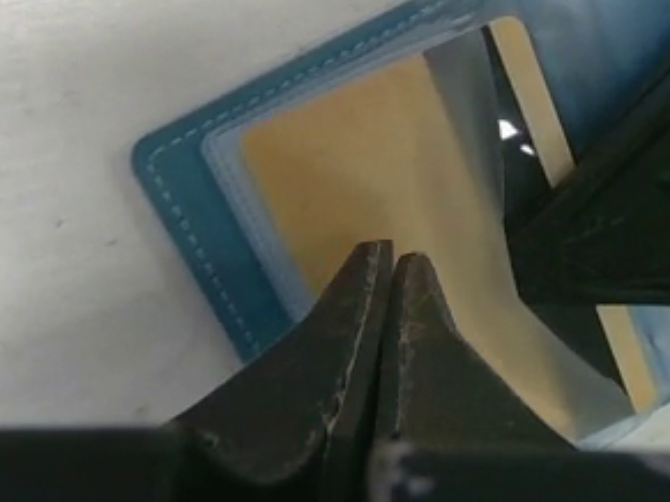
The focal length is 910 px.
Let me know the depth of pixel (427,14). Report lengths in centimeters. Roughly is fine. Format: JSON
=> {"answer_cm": 16}
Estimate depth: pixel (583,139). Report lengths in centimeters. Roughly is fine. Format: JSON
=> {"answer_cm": 17}
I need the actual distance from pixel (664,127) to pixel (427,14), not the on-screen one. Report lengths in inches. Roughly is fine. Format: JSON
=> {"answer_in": 2}
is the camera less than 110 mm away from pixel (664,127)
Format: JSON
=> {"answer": false}
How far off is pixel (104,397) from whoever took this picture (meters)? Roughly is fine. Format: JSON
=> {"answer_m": 0.17}
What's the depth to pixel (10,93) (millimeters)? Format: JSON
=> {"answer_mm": 151}
